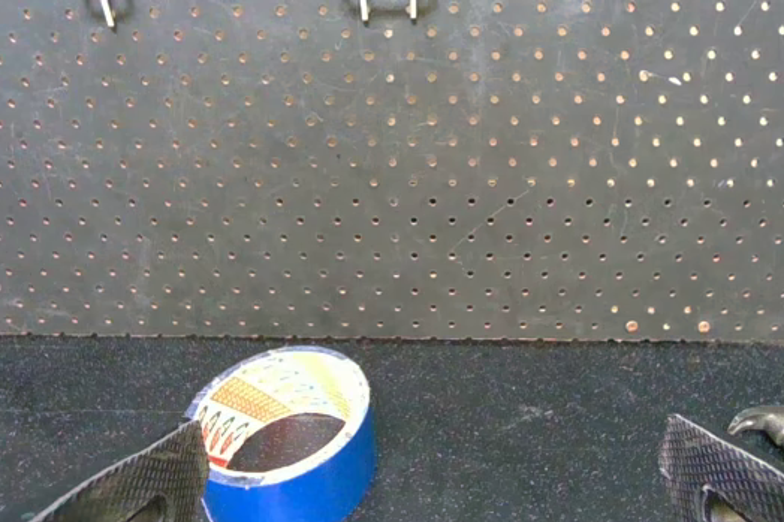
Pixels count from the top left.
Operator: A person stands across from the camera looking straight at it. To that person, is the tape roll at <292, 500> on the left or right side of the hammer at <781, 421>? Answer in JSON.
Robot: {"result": "right"}
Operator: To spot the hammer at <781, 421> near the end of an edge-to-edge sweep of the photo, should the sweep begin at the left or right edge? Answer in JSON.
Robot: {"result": "left"}
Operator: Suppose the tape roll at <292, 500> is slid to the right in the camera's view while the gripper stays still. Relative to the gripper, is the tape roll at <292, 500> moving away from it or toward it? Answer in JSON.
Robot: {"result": "toward it"}
